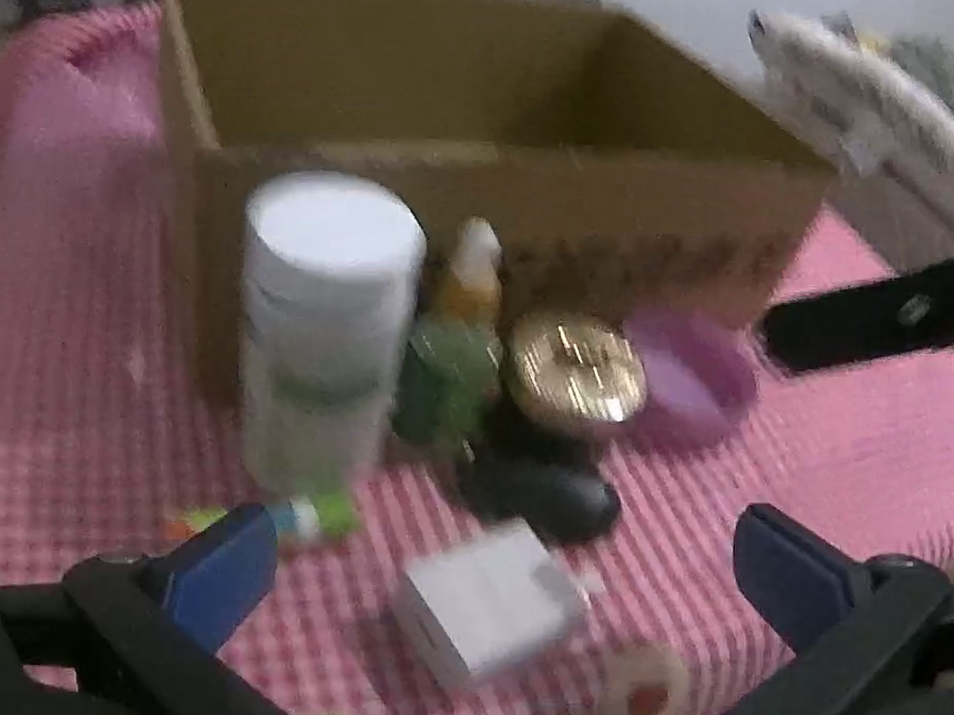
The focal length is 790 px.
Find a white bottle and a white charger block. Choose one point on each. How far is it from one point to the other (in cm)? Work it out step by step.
White bottle: pixel (329, 316), depth ≈ 22.7 cm
White charger block: pixel (482, 603), depth ≈ 23.9 cm
Gap across the image ≈ 10.0 cm
Depth gap = 23.9 - 22.7 = 1.2 cm
Straight-line distance = √(gap across the image² + depth gap²) = √(10.0² + 1.2²) = 10.1 cm
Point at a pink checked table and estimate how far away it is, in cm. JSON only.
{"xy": [870, 456], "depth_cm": 38.7}
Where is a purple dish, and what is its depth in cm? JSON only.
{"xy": [694, 363], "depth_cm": 39.7}
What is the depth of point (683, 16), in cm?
225.6
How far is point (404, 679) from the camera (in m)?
0.237
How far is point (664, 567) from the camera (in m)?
0.301
